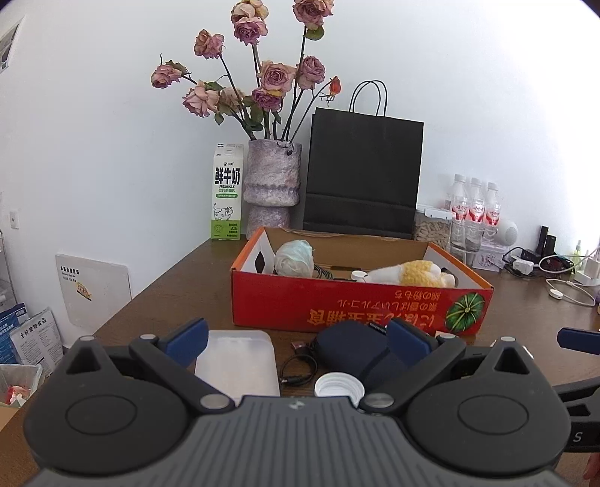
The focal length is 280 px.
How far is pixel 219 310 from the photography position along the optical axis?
33.9 centimetres

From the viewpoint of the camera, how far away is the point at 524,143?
0.606 meters

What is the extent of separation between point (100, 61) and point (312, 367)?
1.074 m

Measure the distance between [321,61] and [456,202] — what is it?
0.504 m

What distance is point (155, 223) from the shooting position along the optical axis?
75.2 centimetres

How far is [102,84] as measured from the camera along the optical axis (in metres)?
0.628

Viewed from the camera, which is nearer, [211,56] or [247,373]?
[247,373]

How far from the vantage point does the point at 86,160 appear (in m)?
0.705

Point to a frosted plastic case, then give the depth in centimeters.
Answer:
(237, 362), 19.6 centimeters

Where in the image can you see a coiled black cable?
(298,369)

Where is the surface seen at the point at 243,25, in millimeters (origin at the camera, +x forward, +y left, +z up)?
(362, 93, 391)

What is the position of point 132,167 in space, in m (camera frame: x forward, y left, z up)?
(0.708, 0.493, 0.250)

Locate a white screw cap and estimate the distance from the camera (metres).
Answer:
(339, 386), 0.208 metres

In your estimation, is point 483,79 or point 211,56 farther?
point 483,79

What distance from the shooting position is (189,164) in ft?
2.295

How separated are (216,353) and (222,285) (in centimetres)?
22.0

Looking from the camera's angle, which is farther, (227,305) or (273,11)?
(273,11)

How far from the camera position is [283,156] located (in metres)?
0.567

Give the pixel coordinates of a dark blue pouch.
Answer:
[353, 347]

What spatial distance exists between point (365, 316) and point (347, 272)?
20.9cm

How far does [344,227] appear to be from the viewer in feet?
1.994
